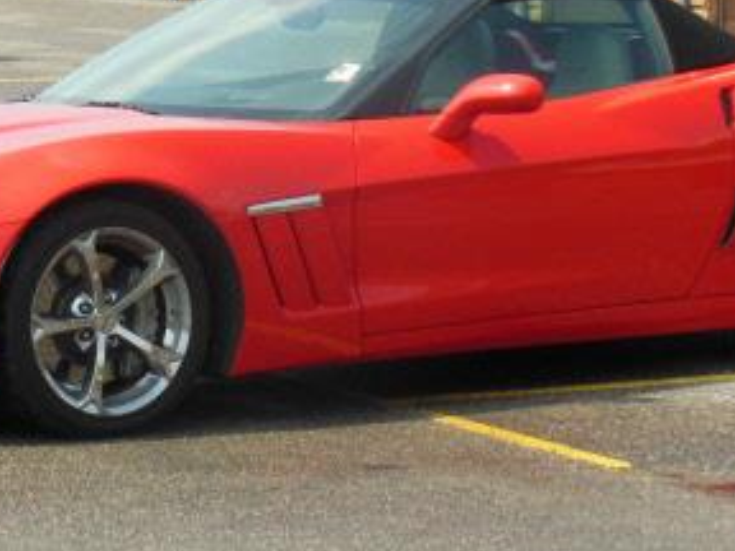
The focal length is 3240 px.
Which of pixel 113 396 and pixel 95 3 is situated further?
pixel 95 3

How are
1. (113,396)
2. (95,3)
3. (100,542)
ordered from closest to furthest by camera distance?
(100,542) → (113,396) → (95,3)

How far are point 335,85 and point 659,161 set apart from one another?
101cm

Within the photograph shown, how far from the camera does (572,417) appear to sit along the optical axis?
8.93 m

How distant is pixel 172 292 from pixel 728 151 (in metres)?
1.92

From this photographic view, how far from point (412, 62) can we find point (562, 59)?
55 cm

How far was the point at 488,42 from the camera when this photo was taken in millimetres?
9346

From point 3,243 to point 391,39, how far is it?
1.50 meters

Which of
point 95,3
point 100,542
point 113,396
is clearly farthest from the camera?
point 95,3

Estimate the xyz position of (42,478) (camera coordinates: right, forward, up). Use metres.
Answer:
(-0.80, 7.96, -0.50)

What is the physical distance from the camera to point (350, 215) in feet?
29.2

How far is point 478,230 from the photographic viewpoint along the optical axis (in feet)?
29.9

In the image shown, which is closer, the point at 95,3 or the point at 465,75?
the point at 465,75

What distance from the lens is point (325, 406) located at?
913 centimetres

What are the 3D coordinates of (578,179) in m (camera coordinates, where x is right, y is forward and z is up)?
(0.60, 9.30, 0.27)

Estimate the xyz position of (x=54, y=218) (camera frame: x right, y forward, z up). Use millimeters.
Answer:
(-813, 8419, 149)

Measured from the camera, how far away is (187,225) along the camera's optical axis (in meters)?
8.66

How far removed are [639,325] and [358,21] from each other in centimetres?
121

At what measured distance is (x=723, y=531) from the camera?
24.1 feet

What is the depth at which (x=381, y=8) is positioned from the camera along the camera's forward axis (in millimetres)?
9491

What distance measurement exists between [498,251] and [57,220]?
1.39 m

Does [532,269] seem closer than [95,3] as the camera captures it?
Yes

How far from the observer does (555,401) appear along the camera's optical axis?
30.2 feet
